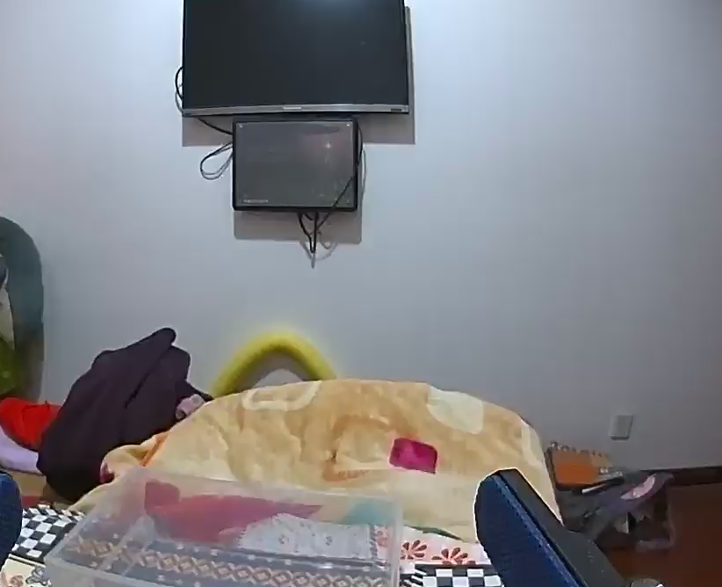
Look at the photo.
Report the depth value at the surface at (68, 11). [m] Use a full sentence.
Seen from the camera, the surface at (68, 11) lies at a depth of 1.624 meters.

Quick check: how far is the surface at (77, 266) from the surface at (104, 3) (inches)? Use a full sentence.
The vector from the surface at (77, 266) to the surface at (104, 3) has a length of 39.2 inches.

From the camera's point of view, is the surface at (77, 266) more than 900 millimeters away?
yes

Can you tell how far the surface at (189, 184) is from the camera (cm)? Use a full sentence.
The estimated depth of the surface at (189, 184) from the camera is 172.0 centimeters.

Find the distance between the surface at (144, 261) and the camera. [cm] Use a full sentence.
The camera sees the surface at (144, 261) at a depth of 175.6 centimeters.

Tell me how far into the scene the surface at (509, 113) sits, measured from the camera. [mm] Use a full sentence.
The camera is separated from the surface at (509, 113) by 1671 millimeters.

